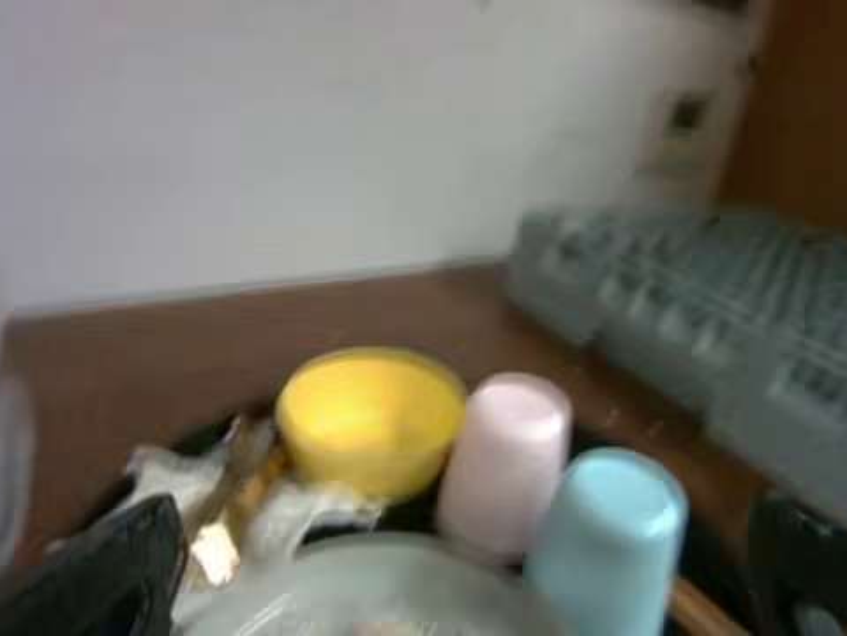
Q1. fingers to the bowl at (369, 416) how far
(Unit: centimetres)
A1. ~33.9 centimeters

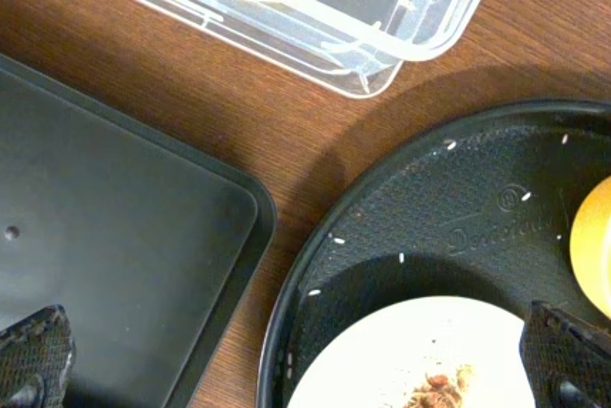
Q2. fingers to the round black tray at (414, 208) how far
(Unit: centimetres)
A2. ~20.7 centimeters

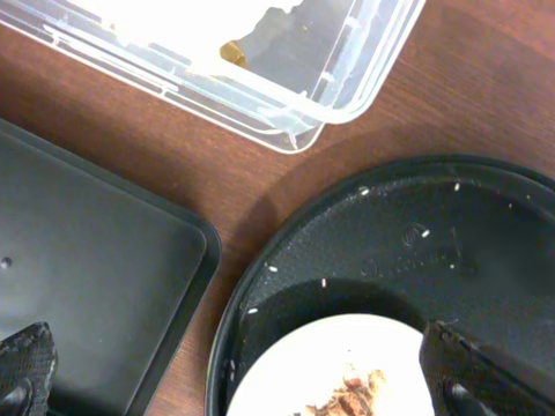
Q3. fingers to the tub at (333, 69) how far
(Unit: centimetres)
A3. ~25.1 centimeters

